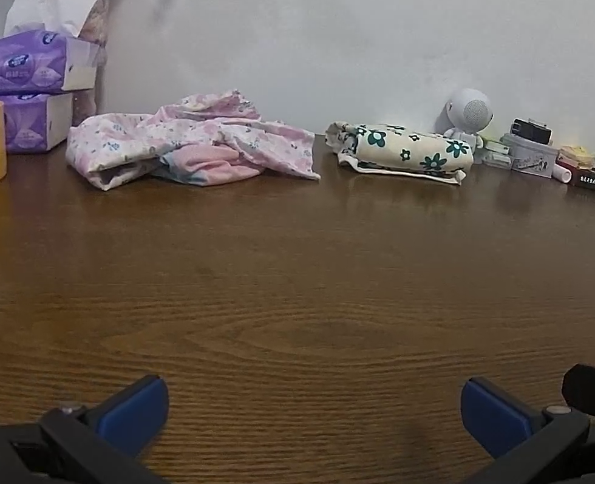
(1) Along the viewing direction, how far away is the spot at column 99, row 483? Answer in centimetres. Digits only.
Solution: 6.4
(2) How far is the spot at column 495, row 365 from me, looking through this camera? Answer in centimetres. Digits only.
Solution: 21.9
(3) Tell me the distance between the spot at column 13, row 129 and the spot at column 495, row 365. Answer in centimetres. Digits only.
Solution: 55.1
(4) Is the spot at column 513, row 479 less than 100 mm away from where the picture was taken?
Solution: yes
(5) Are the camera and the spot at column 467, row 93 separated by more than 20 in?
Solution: yes
